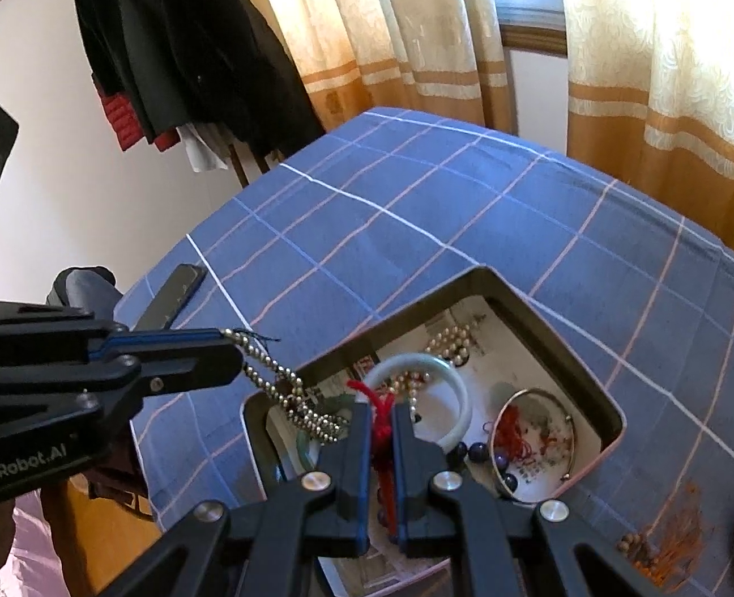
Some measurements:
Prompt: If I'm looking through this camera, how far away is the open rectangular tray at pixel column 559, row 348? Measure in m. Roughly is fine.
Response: Approximately 0.18 m.

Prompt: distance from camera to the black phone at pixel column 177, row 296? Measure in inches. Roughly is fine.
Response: Approximately 15 in.

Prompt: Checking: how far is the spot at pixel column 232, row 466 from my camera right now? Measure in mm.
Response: Approximately 234 mm.

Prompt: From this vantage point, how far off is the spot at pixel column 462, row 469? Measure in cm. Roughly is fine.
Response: Approximately 19 cm.

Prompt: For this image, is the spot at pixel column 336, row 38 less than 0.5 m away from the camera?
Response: No.

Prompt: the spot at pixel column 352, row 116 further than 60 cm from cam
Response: Yes.

